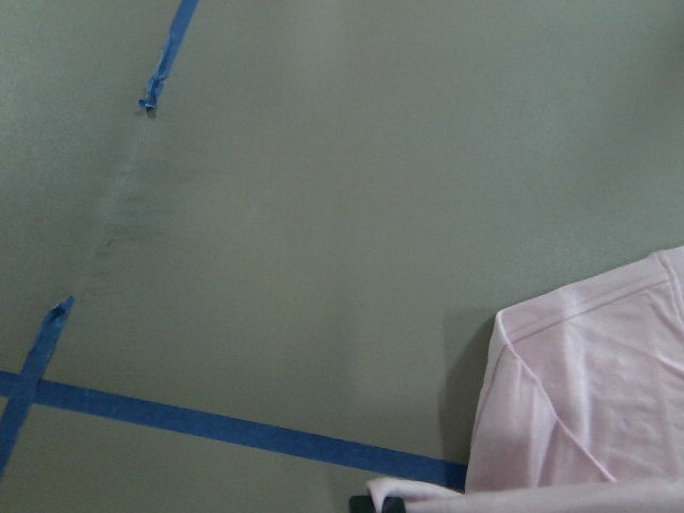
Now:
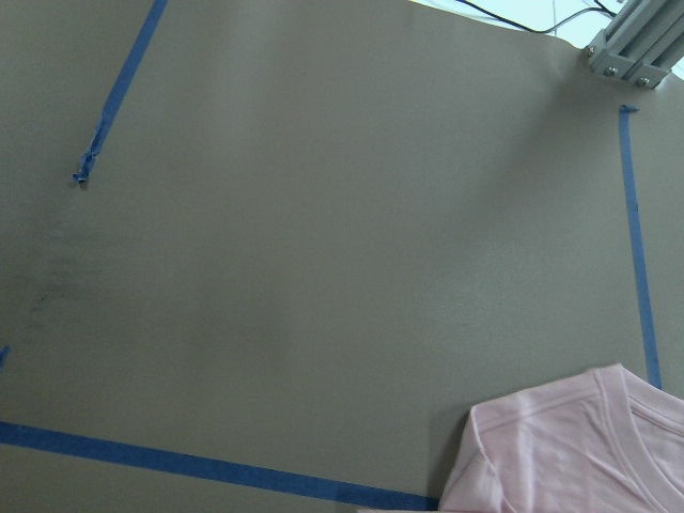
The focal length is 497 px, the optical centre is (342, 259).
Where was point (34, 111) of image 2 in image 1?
[95, 34]
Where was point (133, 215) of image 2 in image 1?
[208, 145]
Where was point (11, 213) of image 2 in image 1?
[72, 146]
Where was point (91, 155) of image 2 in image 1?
[159, 79]
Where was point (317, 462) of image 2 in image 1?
[445, 441]
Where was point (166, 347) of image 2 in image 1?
[252, 298]
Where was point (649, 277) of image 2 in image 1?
out of view
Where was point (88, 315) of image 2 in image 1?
[160, 261]
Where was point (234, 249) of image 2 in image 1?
[327, 182]
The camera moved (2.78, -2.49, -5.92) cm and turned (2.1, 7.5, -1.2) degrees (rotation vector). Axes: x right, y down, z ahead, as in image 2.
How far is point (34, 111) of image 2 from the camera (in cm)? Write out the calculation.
Match in image 1: (95, 34)
Lens distortion: small
Without the rotation = (95, 34) rotated by (-2.1, -7.5, 1.2) degrees = (18, 33)
Shift in y = 33 - 111 = -78 px
Pixels from centre = 33 - 259 = -226 px
Depth = (focal length × move down - pixels from centre × move ahead) / shift = (497 × (-2.49) - (-226) × (-5.92)) / (-78) = (-1237.53 - 1337.92) / (-78) = -2575.45 / (-78) = 33.0 cm
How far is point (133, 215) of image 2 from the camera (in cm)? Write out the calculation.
Match in image 1: (208, 145)
Lens distortion: small
Without the rotation = (208, 145) rotated by (-2.1, -7.5, 1.2) degrees = (139, 156)
Shift in y = 156 - 215 = -59 px
Pixels from centre = 156 - 259 = -103 px
Depth = (focal length × move down - pixels from centre × move ahead) / shift = (497 × (-2.49) - (-103) × (-5.92)) / (-59) = (-1237.53 - 609.76) / (-59) = -1847.29 / (-59) = 31.3 cm
